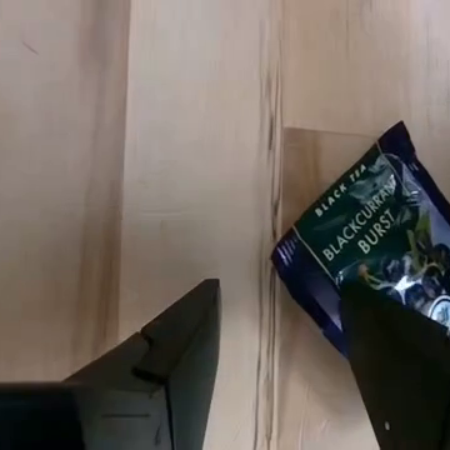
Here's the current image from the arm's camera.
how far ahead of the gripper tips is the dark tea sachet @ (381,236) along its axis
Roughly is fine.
~13 millimeters.

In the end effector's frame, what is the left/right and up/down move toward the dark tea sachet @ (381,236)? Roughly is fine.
Right 28 millimeters / up 11 millimeters.

